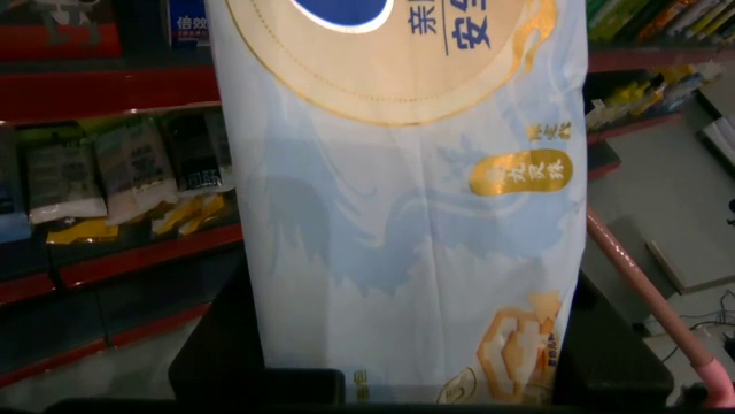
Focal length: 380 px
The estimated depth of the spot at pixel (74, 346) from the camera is 86.2 cm.
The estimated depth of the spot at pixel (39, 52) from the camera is 28.0 cm.
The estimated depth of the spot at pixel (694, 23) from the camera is 99.1 cm.
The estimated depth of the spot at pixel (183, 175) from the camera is 61.5 cm.
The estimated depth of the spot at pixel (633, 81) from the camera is 113.6 cm.
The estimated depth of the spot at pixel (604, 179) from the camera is 189.6 cm.
